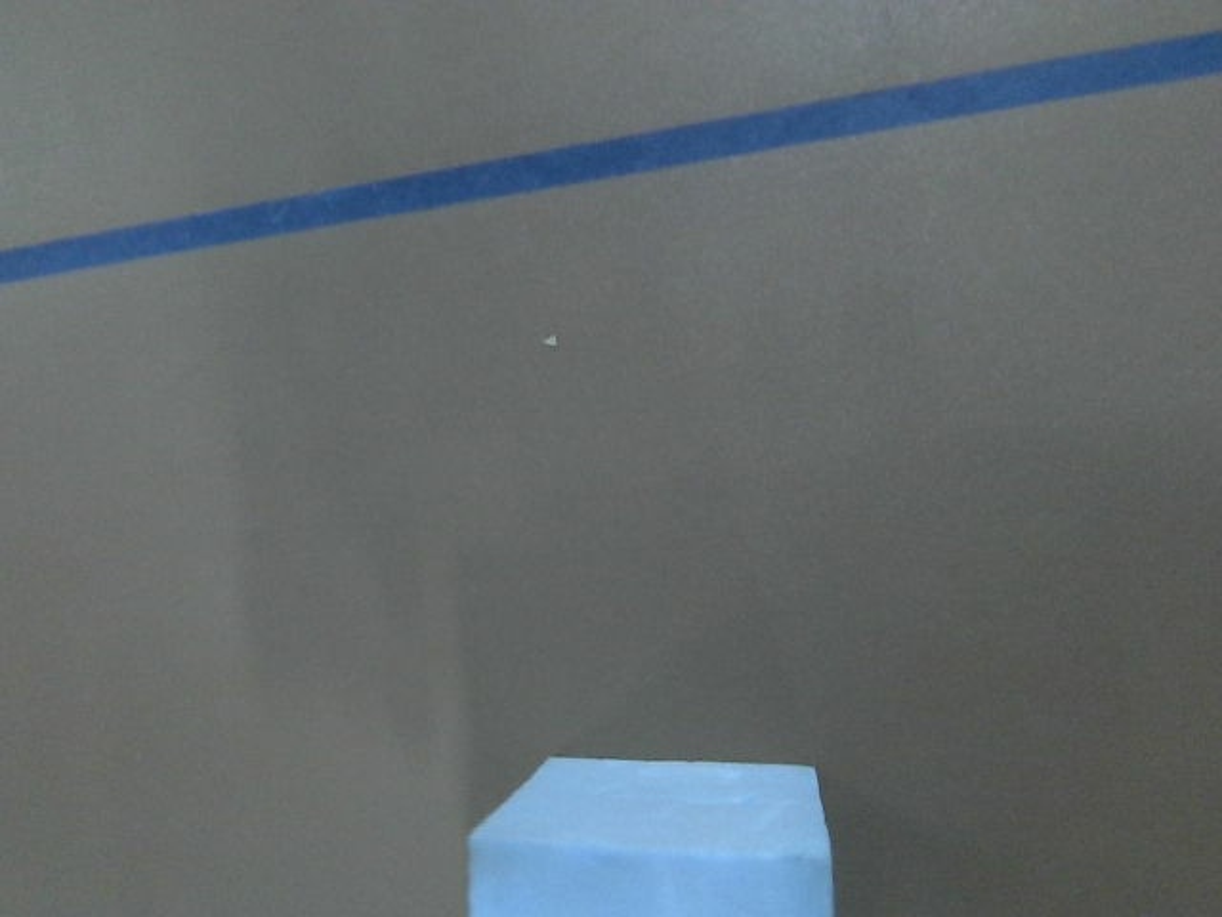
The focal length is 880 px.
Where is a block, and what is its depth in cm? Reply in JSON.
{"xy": [600, 839], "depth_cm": 15.0}
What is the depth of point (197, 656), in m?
0.23
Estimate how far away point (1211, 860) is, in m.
0.18
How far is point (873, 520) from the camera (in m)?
0.20
